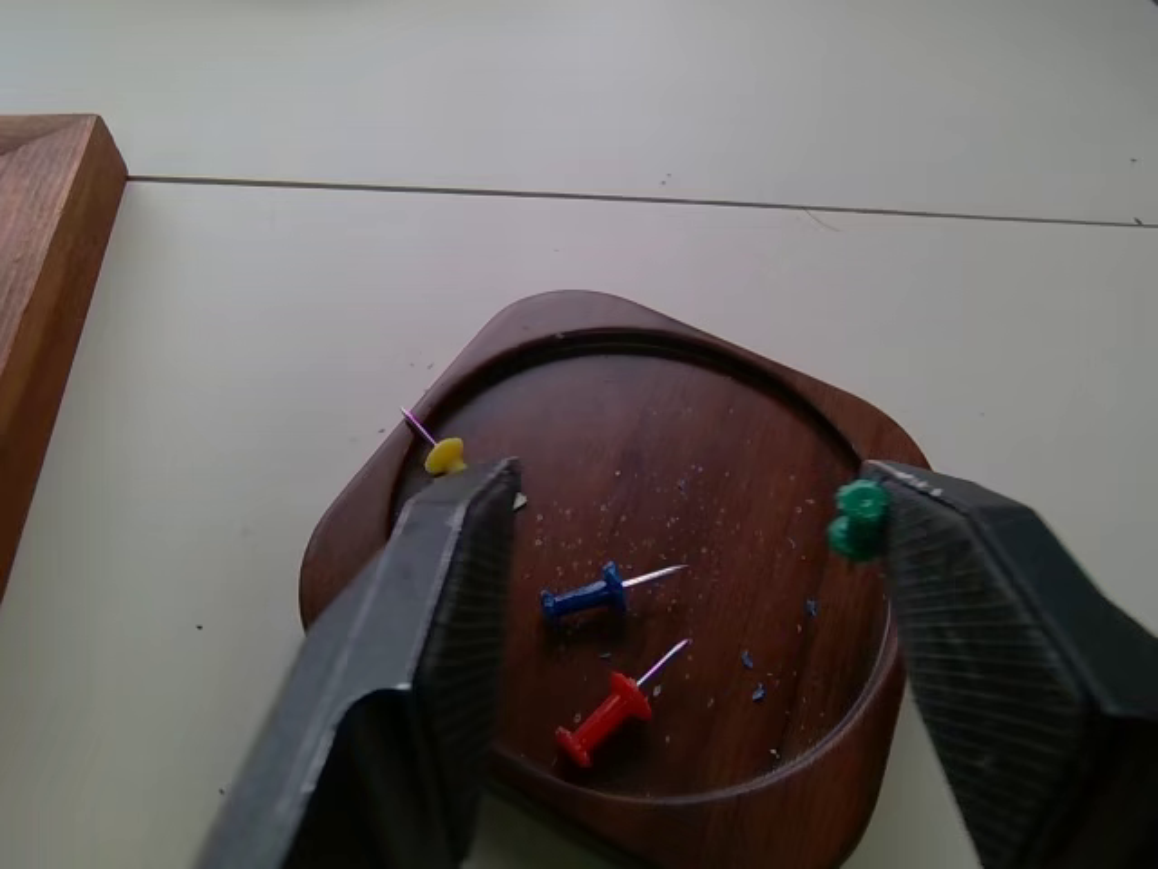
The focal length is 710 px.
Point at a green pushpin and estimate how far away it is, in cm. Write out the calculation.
Location: (862, 502)
Edges: (852, 560), (862, 481)
Span in pixels = √((862 − 852)² + (560 − 481)²) = 80 px
Physical span ≈ 1.1 cm
Depth = focal length × physical span / span in pixels = 710 × 1.1 / 80 = 9.8 cm
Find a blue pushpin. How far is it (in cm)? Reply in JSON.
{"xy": [605, 592], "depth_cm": 12.4}
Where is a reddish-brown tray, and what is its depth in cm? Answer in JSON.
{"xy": [673, 448], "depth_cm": 14.3}
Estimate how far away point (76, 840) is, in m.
0.099
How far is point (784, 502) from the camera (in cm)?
13.9
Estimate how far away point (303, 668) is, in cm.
6.1
